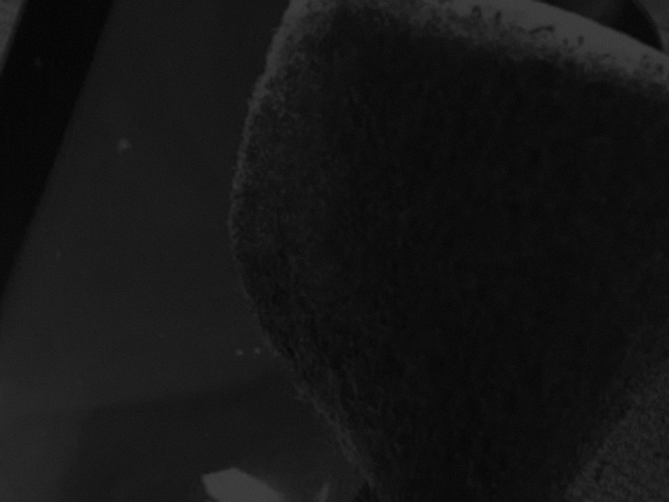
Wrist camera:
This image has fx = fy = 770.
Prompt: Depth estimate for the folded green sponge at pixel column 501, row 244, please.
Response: It's roughly 6.3 centimeters from the lens.

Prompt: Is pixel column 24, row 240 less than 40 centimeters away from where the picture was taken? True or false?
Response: true

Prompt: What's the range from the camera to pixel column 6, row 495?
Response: Roughly 29.1 centimeters.

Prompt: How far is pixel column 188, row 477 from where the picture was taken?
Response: 28.6 centimeters, roughly.

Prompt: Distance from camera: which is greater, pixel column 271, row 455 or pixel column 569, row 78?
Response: My answer is pixel column 271, row 455.

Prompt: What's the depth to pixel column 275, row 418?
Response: Pixel column 275, row 418 sits about 28.2 centimeters away.

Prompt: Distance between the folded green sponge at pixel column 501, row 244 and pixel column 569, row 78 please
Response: 1.5 centimeters

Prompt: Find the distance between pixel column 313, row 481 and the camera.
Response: About 28.3 centimeters.

